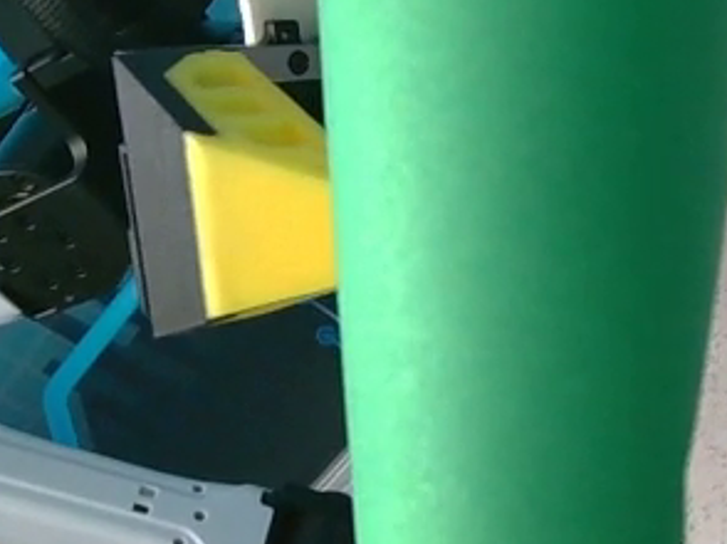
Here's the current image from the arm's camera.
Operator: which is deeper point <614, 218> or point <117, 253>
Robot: Point <117, 253>.
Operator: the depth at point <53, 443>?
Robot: 52.8 centimetres.
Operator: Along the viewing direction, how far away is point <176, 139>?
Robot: 18.3 centimetres.
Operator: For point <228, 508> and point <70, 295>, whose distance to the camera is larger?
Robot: Point <228, 508>.
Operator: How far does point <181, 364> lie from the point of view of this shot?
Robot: 85.9 centimetres.
